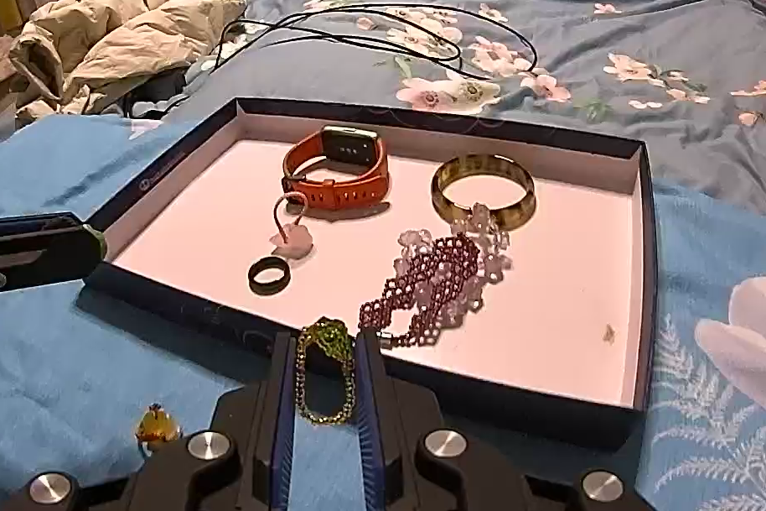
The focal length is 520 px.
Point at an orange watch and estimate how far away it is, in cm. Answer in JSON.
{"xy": [334, 143], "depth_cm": 34.1}
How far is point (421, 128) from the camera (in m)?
0.333
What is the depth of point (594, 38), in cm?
81.0
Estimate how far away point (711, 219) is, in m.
0.244
